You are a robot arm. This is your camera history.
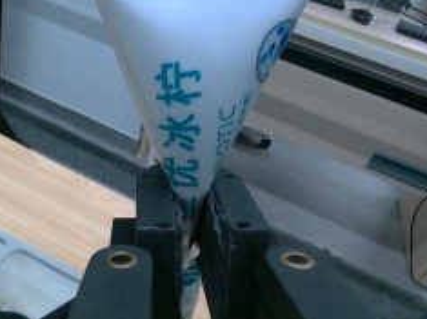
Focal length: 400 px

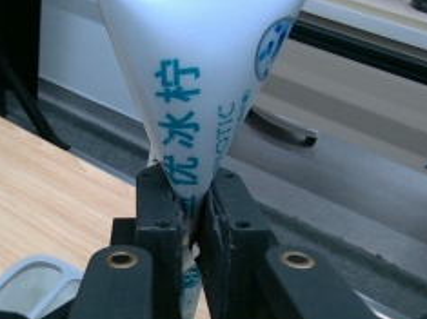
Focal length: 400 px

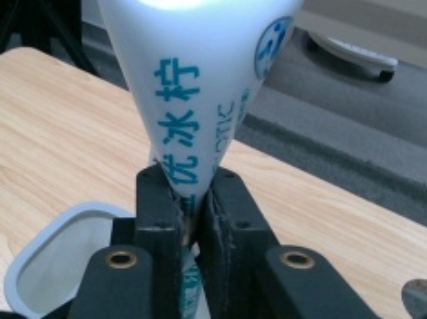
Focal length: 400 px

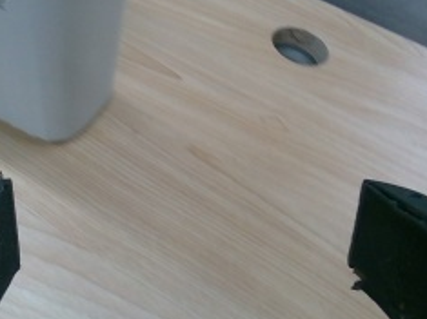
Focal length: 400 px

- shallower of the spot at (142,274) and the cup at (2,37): The cup at (2,37).
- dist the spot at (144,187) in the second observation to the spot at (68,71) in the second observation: 5.5 feet.
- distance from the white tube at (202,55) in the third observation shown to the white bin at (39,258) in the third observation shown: 0.6 feet.
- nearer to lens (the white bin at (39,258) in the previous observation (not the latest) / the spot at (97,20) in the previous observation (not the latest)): The white bin at (39,258) in the previous observation (not the latest).
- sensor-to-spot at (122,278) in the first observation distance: 0.2 feet.
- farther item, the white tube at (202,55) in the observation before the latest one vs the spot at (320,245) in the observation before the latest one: The spot at (320,245) in the observation before the latest one.
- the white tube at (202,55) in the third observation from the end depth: 0.2 feet.
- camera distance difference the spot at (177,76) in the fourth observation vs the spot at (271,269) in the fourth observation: 0.2 feet.
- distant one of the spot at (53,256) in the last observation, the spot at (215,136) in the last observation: The spot at (215,136) in the last observation.
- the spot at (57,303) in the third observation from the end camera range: 0.8 feet.
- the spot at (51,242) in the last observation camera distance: 0.6 feet.
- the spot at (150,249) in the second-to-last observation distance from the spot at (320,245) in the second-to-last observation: 1.0 feet.
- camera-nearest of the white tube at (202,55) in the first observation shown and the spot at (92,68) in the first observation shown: The white tube at (202,55) in the first observation shown.
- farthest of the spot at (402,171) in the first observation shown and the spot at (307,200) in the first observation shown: The spot at (307,200) in the first observation shown.
